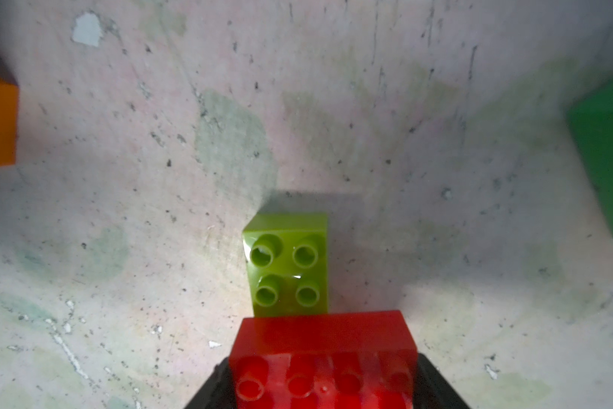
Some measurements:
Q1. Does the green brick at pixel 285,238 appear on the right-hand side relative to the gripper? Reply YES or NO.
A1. NO

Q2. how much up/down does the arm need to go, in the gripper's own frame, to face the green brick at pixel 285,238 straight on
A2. 4.5 cm up

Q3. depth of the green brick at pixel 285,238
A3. Approx. 8.5 cm

